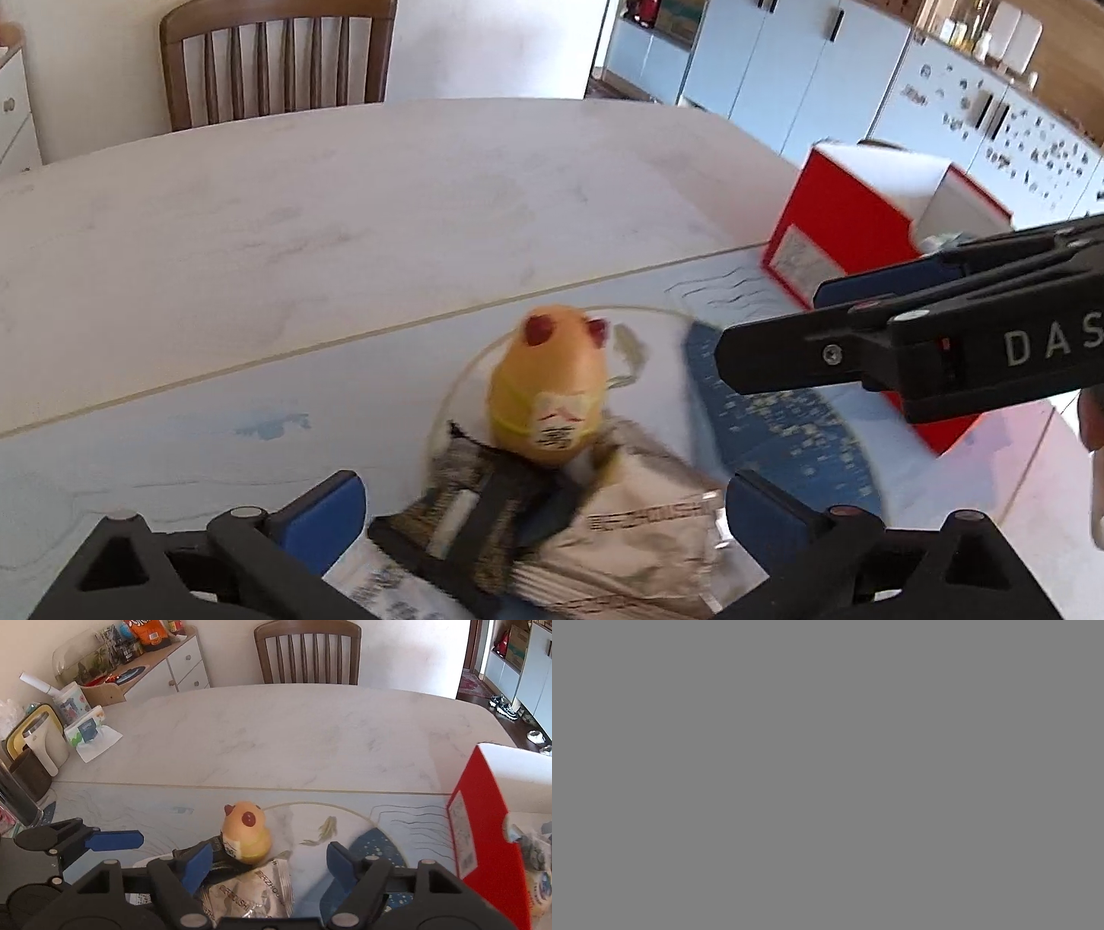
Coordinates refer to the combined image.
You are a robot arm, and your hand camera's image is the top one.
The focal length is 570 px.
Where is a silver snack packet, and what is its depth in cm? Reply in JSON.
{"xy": [641, 544], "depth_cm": 20.0}
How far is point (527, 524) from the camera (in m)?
0.21
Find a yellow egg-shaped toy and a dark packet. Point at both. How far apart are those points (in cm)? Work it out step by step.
Yellow egg-shaped toy: pixel (547, 394), depth: about 21.0 cm
Dark packet: pixel (477, 522), depth: about 19.5 cm
Difference across the image: about 5.2 cm
Depth difference = 21.0 - 19.5 = 1.5 cm
Straight-line distance = sqrt(difference across the image^2 + depth difference^2) = sqrt(5.2^2 + 1.5^2) = 5.4 cm
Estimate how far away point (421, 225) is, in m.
0.37
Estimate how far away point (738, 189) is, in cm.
52.4
